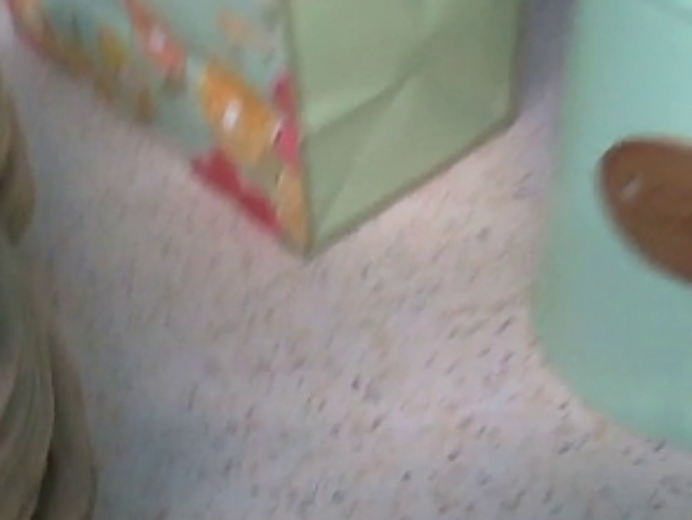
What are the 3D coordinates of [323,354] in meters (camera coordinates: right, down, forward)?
(-0.007, 0.030, 0.295)

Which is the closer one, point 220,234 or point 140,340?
point 140,340

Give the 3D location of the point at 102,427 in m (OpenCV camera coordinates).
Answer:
(-0.073, 0.050, 0.280)

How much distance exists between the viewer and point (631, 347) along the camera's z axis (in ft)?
0.812

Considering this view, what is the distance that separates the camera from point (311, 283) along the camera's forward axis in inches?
12.48

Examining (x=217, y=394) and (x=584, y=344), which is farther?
(x=217, y=394)

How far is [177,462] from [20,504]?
9.0cm

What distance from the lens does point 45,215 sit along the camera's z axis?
0.348 meters

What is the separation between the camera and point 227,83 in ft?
0.987

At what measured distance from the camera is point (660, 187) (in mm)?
209

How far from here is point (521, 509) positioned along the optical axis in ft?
0.828

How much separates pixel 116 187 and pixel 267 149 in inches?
3.24

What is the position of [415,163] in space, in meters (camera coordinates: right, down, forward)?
(0.026, -0.035, 0.337)

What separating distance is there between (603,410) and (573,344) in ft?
0.073

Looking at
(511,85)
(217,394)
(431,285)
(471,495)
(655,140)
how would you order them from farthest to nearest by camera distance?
(511,85), (431,285), (217,394), (471,495), (655,140)

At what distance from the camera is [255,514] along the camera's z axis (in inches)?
10.10

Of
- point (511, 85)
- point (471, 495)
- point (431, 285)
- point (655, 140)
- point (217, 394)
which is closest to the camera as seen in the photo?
point (655, 140)

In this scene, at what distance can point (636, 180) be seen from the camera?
8.40 inches

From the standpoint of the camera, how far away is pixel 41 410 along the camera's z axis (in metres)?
0.187

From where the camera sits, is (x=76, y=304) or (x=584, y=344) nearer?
(x=584, y=344)

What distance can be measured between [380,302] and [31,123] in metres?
0.176

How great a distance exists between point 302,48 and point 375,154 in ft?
0.198

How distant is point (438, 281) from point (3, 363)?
0.171 meters
